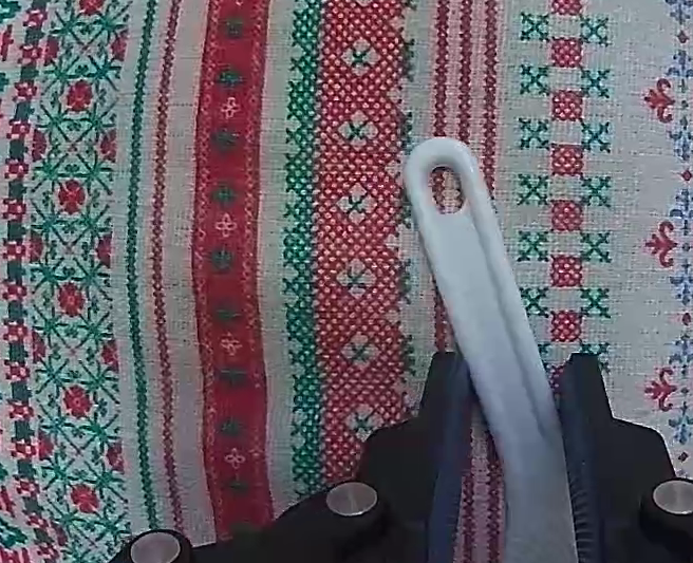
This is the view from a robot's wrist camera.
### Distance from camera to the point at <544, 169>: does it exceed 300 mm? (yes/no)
No.

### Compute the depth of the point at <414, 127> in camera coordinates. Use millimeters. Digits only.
126

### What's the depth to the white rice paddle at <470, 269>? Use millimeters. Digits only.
125

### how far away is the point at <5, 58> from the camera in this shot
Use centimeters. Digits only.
13.7

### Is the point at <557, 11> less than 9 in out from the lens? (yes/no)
Yes.

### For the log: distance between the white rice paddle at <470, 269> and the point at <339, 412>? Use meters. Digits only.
0.039

